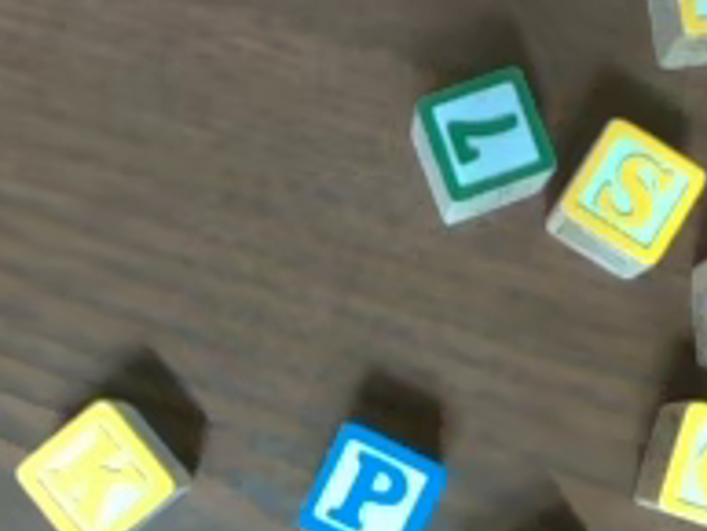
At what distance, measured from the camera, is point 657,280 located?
1.116 feet

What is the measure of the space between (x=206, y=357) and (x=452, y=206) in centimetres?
8.1

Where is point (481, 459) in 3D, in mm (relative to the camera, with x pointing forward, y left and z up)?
(333, -37, -55)

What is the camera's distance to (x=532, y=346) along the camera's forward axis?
33.8 cm

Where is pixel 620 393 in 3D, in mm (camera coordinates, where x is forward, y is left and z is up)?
(335, -77, -37)

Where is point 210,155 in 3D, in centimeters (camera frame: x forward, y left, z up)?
(34.8, 4.0, 3.1)

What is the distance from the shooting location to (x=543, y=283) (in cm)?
34.0

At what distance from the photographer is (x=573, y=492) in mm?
331

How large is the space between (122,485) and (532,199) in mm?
139

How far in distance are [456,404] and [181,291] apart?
0.084m

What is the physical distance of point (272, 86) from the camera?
350mm

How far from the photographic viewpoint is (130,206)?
346 mm

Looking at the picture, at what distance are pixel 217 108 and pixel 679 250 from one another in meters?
0.139

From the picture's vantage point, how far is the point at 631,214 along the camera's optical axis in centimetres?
31.3

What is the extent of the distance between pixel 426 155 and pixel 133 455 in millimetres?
111

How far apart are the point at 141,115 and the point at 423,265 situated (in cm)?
9.1

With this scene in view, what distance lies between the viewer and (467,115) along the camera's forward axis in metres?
0.317

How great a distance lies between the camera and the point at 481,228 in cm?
34.3
